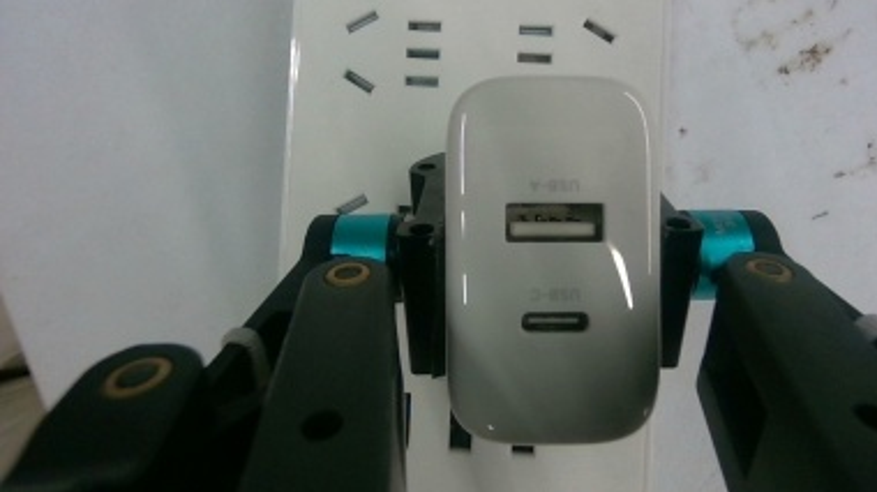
(1) For my lab report, what is the width of the white USB charger? (in metres) Tell me briefly.
Solution: Around 0.036 meters across.
